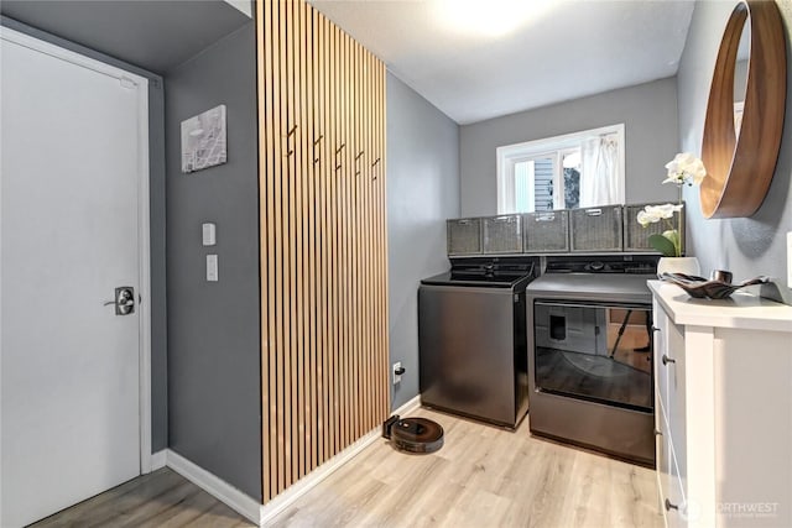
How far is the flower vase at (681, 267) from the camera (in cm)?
172.9
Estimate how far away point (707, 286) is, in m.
0.952
